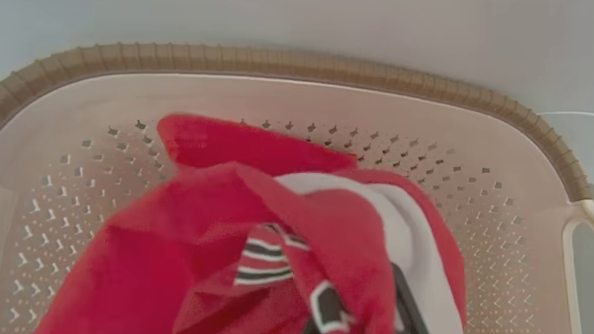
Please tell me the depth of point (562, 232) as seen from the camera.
7.9 inches.
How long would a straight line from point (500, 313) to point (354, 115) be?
5.7 inches.
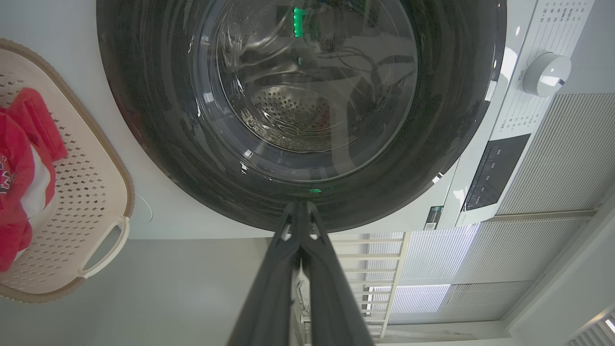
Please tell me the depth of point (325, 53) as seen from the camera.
13.3 inches.
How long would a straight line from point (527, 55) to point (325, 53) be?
11.5 inches.
